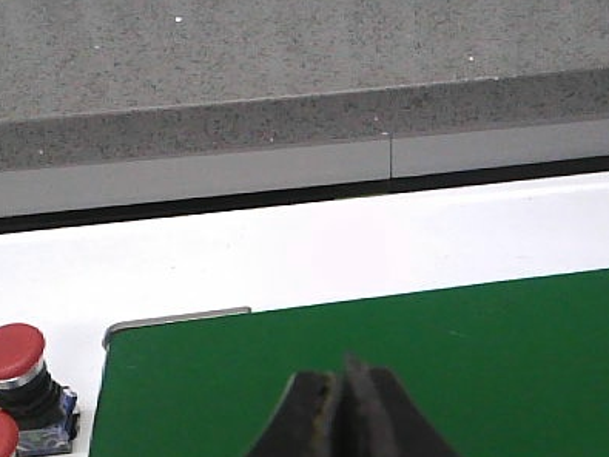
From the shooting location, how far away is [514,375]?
361 mm

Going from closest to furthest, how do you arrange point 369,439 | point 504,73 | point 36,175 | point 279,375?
point 369,439
point 279,375
point 504,73
point 36,175

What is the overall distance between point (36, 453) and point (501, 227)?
34.5 cm

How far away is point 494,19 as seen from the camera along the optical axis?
606 mm

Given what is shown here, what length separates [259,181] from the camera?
0.592 metres

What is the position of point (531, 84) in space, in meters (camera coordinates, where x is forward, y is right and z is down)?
(0.538, 0.162, -0.103)

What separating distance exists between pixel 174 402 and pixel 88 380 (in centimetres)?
12.9

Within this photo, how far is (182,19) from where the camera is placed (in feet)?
2.144

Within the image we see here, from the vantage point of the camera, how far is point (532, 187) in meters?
0.589

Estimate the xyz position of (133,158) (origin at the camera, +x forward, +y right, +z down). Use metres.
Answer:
(0.569, -0.127, -0.052)

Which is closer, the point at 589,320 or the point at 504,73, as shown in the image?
the point at 589,320

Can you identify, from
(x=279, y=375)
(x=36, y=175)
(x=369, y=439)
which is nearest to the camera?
(x=369, y=439)

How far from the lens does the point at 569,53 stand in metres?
0.551

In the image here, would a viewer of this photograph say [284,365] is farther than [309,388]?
Yes

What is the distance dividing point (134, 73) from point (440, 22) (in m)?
0.243

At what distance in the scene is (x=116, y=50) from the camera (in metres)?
0.614

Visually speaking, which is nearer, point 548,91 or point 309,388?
point 309,388

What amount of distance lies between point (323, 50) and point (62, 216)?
242 millimetres

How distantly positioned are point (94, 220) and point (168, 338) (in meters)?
0.236

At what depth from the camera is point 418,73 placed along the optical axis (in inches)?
21.55

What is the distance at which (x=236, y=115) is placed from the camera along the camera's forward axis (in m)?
0.545

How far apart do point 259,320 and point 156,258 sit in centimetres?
18.0

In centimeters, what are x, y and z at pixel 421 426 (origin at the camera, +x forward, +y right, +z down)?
(9.4, 1.5, 2.5)
